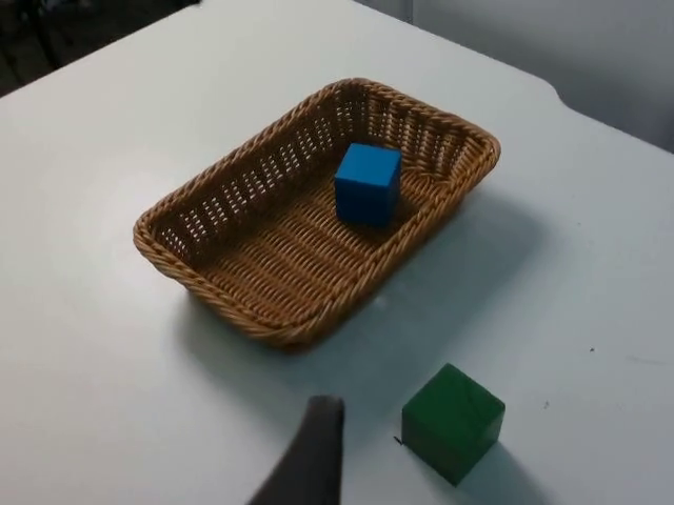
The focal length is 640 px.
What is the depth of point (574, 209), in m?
0.609
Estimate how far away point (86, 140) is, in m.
0.718
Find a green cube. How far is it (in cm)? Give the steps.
Position in the image: (452, 422)
Opposite edges: (421, 459), (481, 385)
Size in the image = √((481 − 421)² + (459 − 385)²) = 95 px
Physical size ≈ 6.7 cm
Depth = focal length × physical size ÷ size in the image = 640 × 6.7 ÷ 95 = 45.1 cm
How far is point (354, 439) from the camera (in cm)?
46.5
